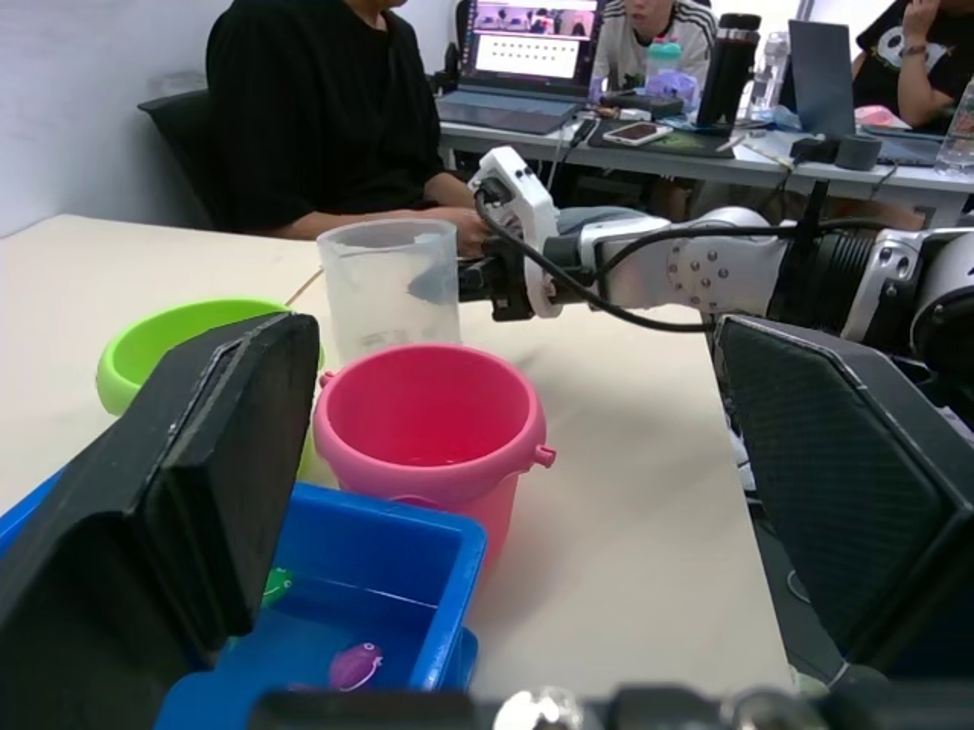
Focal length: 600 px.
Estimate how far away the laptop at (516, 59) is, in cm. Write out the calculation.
Physical span ~ 29.3 cm
Edge pixels: (462, 52), (590, 70)
Apparent span = sqrt((590 - 462)**2 + (70 - 52)**2) = 129 px
Depth = focal length * physical span / apparent span = 600 * 29.3 / 129 = 136.3 cm
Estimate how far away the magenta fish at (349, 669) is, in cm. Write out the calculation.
Physical span ~ 2.4 cm
Edge pixels: (329, 680), (381, 654)
Apparent span = sqrt((381 - 329)**2 + (680 - 654)**2) = 58 px
Depth = focal length * physical span / apparent span = 600 * 2.4 / 58 = 24.8 cm
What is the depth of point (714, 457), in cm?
39.2
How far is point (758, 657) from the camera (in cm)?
28.4
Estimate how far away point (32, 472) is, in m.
0.382
